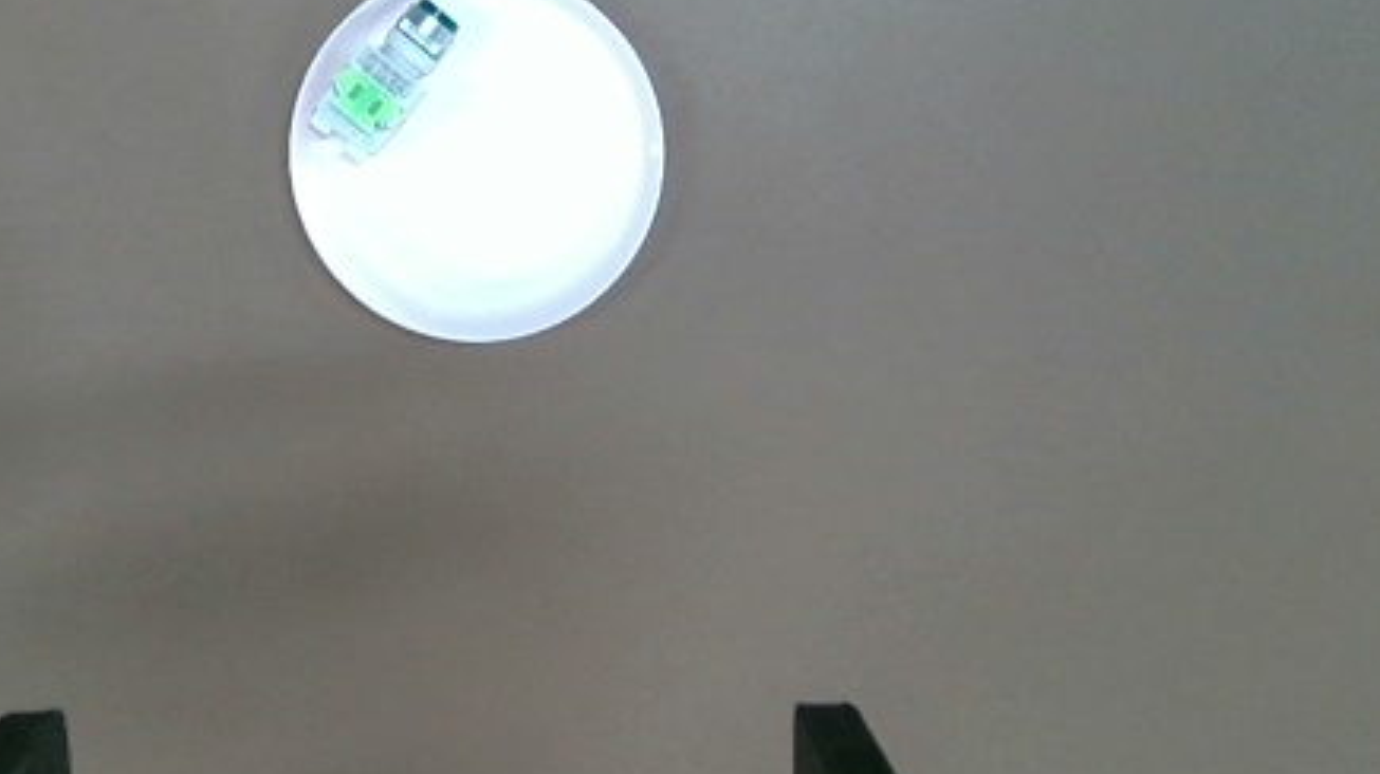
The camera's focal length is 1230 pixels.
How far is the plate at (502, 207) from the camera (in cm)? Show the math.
Actual size ≈ 18.4 cm
Edges: (290, 153), (661, 153)
Size in the image = 661 - 290 = 371 px
Distance = focal length · actual size / size in the image = 1230 · 18.4 / 371 = 61.0 cm
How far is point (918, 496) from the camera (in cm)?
63.7
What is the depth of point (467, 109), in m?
0.616
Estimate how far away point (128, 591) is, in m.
0.650
